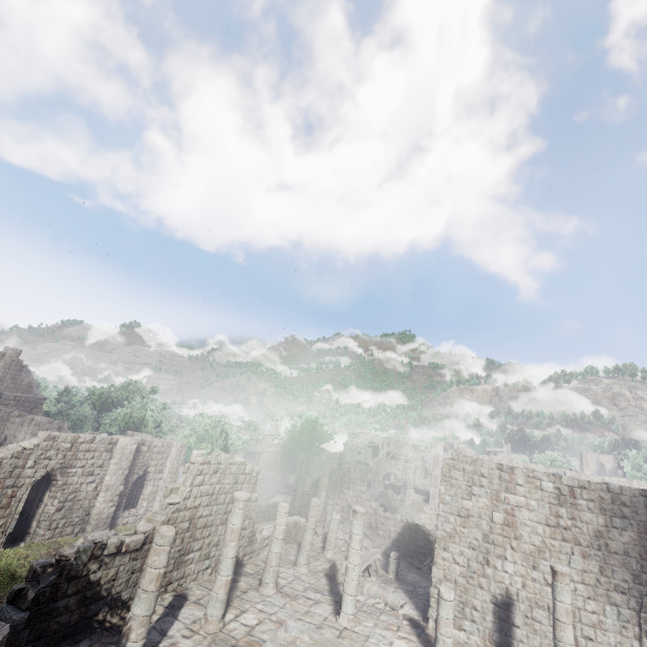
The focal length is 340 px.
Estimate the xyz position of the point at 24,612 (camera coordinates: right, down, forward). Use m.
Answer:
(-7.47, 7.31, 8.54)

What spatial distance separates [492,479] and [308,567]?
1063 cm

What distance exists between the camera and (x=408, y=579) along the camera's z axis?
1871cm

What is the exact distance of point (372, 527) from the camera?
964 inches

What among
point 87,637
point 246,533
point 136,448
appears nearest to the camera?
point 87,637

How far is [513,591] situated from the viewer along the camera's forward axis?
13243 millimetres

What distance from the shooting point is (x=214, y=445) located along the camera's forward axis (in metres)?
34.2

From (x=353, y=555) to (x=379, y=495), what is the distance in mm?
37374

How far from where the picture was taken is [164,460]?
26818 mm

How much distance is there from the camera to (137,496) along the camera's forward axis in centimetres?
2519

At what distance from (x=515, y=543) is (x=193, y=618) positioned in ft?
41.1

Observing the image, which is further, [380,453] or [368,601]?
[380,453]

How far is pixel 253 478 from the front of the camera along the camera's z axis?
1714cm

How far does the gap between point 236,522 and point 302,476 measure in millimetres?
27199

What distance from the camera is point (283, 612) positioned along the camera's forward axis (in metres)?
12.8

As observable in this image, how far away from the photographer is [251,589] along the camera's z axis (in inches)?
554

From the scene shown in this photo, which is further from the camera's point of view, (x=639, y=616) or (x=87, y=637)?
(x=639, y=616)

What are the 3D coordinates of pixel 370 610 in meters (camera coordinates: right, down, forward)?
(2.01, 12.27, 14.27)

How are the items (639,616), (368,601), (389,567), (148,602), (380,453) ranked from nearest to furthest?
(148,602), (639,616), (368,601), (389,567), (380,453)

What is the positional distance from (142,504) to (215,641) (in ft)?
60.4

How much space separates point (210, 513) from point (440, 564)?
10.0 meters

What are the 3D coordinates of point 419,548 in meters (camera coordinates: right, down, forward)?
(6.62, 15.59, 22.98)

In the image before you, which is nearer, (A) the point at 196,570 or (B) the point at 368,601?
(A) the point at 196,570
